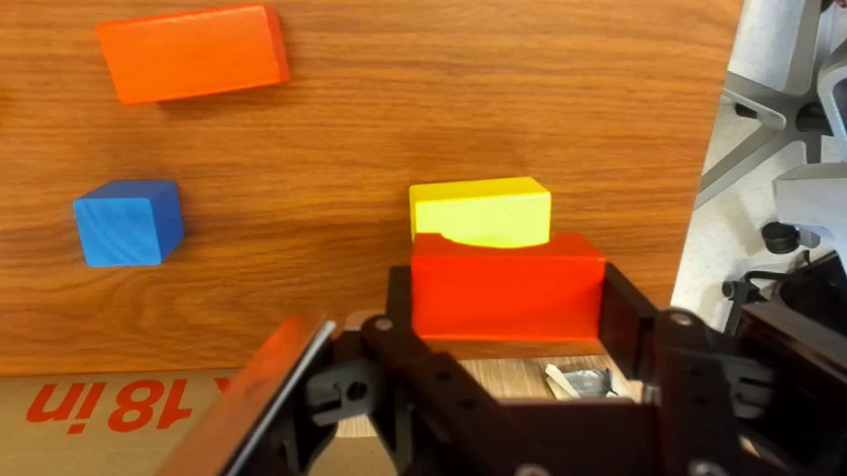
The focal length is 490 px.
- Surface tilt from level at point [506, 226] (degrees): 6 deg
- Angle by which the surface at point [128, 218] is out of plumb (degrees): 88 deg
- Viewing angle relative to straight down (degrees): 22 deg
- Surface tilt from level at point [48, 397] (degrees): 74 deg
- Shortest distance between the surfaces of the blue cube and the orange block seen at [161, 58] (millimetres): 36 millimetres
